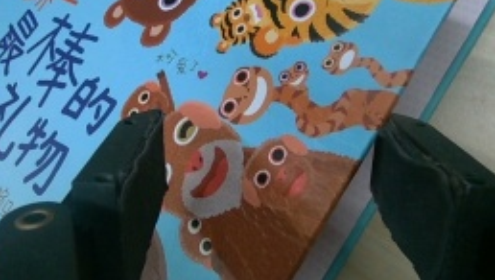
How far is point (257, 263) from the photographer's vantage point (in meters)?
0.09

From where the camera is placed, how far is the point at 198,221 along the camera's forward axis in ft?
0.31

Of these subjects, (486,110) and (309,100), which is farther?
(486,110)

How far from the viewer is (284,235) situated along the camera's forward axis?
0.09 m

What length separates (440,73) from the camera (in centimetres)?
15.1

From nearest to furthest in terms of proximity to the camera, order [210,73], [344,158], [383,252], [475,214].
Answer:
[475,214] → [344,158] → [210,73] → [383,252]

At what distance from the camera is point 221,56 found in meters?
0.11

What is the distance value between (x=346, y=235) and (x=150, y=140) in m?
0.09

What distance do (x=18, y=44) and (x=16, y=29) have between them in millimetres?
11

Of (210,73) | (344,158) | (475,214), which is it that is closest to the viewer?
(475,214)

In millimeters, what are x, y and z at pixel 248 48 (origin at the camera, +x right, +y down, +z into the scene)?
(0, -23, 104)

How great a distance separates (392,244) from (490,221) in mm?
82

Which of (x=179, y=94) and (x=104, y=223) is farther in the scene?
(x=179, y=94)

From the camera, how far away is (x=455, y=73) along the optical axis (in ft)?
0.49

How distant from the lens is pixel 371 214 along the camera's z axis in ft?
0.48

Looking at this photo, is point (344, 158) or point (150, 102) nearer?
point (344, 158)

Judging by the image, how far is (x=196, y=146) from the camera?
0.10 meters

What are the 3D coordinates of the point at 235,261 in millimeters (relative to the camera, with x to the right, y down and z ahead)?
(-3, 25, 89)

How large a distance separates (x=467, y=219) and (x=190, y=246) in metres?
0.06

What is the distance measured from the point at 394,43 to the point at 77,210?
0.228 feet

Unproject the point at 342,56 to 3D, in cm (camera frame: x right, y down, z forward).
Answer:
(2.1, -1.8, 9.2)

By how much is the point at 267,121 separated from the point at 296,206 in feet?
0.07

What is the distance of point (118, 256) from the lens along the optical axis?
2.68 inches
